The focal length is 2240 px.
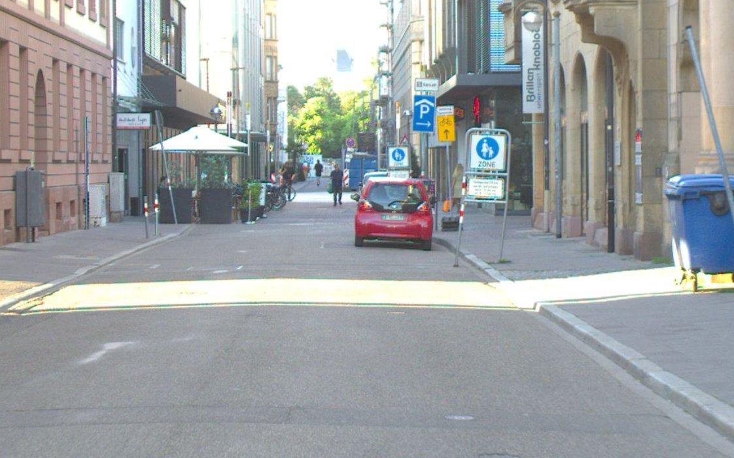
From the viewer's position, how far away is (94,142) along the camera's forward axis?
183 ft

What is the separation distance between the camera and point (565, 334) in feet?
72.9

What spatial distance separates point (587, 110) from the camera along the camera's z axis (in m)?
49.7

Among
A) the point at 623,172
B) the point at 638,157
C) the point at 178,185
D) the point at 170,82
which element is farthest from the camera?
the point at 170,82

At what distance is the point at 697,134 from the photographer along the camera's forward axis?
112ft

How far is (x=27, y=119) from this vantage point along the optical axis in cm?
4488

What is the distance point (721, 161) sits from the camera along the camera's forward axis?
28.5 meters

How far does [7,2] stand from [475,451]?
30.4 meters

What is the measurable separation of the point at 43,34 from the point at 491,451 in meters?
35.1

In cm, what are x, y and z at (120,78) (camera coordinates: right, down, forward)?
(-675, -409, 6122)

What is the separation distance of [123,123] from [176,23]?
48.6 feet

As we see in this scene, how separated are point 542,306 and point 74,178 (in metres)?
26.1

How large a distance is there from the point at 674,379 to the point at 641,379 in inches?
32.7

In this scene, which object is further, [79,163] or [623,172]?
[79,163]

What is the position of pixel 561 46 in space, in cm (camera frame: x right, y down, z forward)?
(437, -407, 5037)

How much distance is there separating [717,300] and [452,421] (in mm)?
11389

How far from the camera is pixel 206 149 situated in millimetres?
70112

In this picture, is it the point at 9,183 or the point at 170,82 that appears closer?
the point at 9,183

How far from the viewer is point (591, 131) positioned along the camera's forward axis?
4577 cm

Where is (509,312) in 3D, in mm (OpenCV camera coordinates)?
(1621, 945, 25577)

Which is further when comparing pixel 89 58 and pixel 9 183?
pixel 89 58

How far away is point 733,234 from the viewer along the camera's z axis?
25.9 metres

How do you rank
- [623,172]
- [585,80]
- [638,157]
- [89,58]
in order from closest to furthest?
[638,157], [623,172], [585,80], [89,58]
